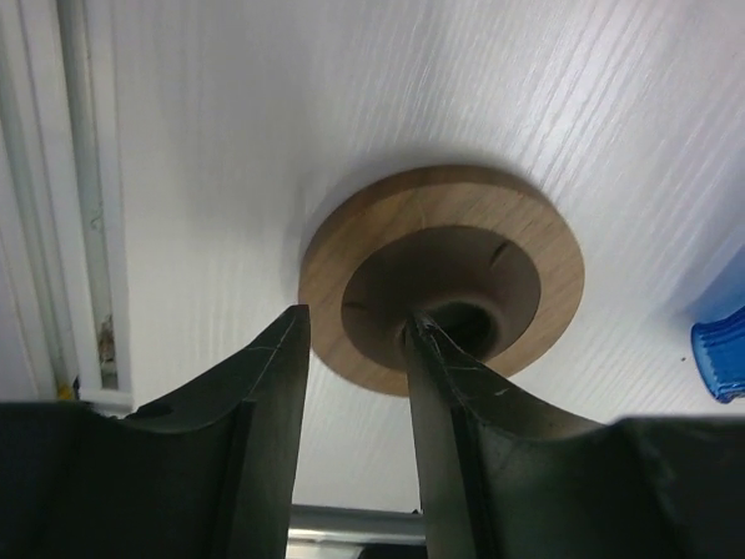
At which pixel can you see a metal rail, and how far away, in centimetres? [85, 184], 17 centimetres
